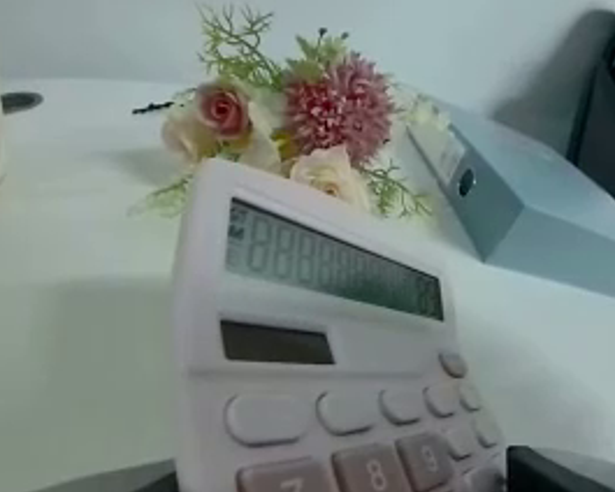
### Compare the calculator at 344,481 with pixel 126,263: which one is closer to the camera?
The calculator at 344,481.

### Camera-to-pixel 126,29 range?
0.402m.

### How much farther from the camera is pixel 595,158 than pixel 560,418?
0.406m.

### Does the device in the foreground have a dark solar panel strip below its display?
Yes, there is a dark strip like a solar panel below the display.

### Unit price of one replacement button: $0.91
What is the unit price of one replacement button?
$0.91

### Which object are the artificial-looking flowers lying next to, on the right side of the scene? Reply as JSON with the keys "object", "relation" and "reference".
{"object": "flowers", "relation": "next to", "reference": "light blue binder-like box"}

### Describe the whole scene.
A pale calculator with a display and rounded keys is in the foreground, in front of a white surface. Behind it are pink and cream flowers with green sprigs, beside a light blue box-like file with a round hole. A plain pale wall is in the background.

